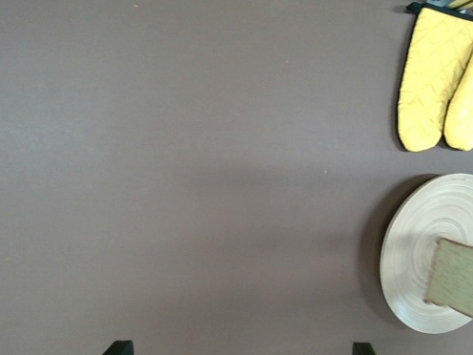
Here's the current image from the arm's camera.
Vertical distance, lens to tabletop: 55cm
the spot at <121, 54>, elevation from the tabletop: 0cm
